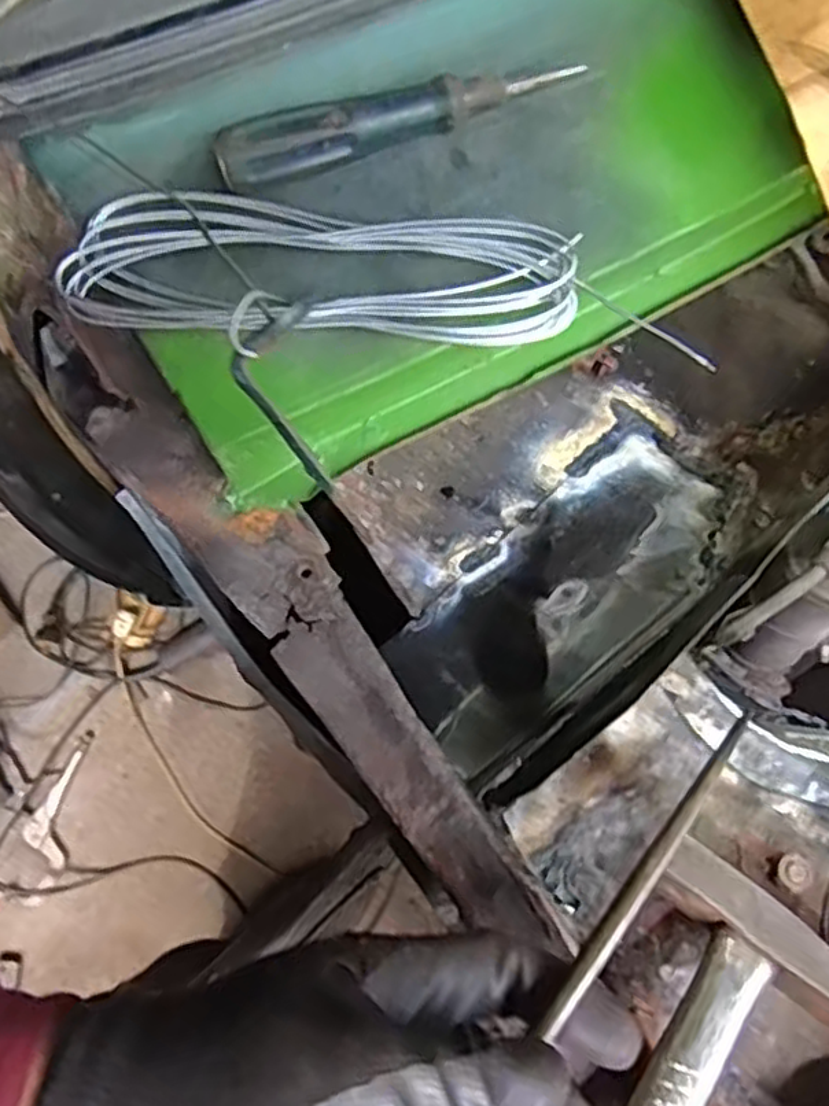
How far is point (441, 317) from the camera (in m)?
0.33
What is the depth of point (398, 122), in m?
0.34
